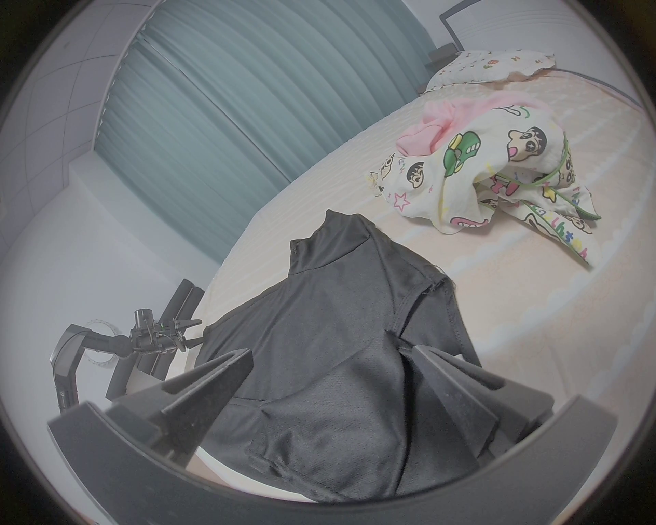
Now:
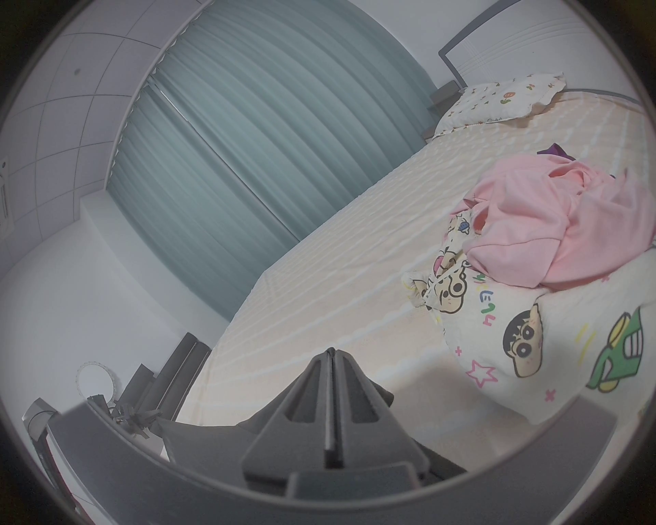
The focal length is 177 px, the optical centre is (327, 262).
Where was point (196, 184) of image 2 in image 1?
[189, 131]
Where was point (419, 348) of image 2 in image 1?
[373, 214]
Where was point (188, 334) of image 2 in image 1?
[184, 280]
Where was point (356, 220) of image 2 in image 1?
[343, 158]
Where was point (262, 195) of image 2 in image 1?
[256, 139]
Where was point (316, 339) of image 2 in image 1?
[305, 231]
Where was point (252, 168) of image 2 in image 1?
[246, 113]
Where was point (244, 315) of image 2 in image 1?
[241, 245]
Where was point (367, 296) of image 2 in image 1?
[344, 198]
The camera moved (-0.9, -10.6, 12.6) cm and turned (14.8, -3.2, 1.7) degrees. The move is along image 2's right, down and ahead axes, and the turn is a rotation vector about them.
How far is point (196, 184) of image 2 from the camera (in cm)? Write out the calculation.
Same point in image 1: (189, 131)
Lens distortion: too large to triangulate
Depth ≈ 134.3 cm
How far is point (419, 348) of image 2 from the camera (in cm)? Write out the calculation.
Same point in image 1: (373, 214)
Lens distortion: too large to triangulate
Depth ≈ 17.8 cm
